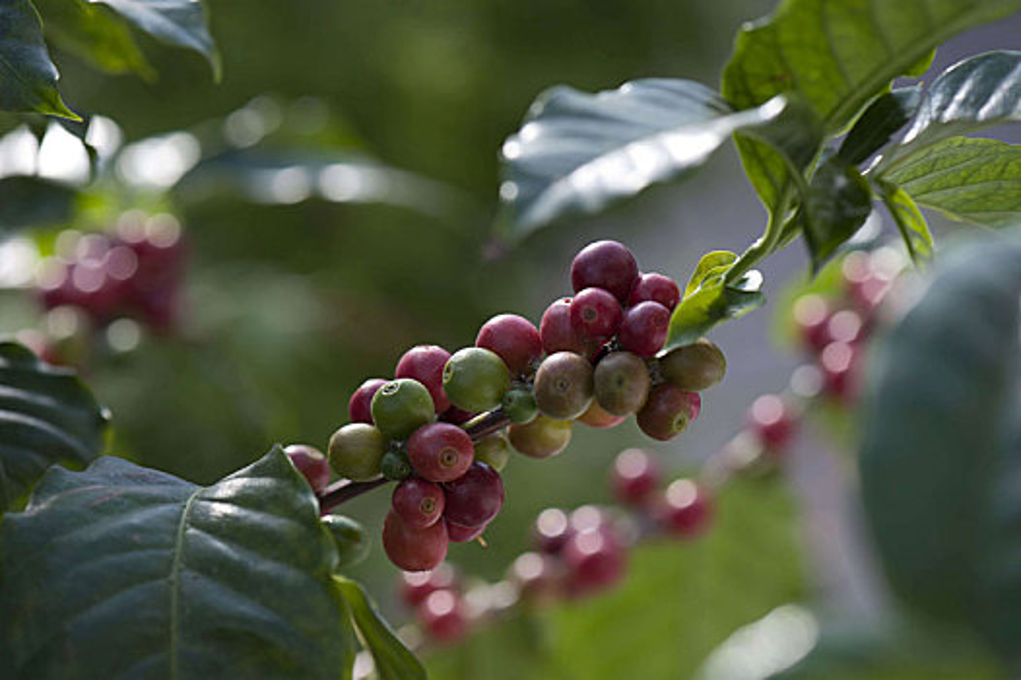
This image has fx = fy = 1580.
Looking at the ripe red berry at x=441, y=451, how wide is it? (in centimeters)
approximately 1.4 centimeters

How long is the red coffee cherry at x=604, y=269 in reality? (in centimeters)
approximately 1.4 centimeters

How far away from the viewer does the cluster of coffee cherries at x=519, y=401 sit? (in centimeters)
approximately 32.4 centimeters

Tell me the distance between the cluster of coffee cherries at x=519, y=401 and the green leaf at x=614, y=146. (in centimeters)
approximately 5.6 centimeters

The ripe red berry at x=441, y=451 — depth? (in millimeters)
approximately 319 millimeters

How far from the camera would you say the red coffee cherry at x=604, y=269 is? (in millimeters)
approximately 338 millimeters

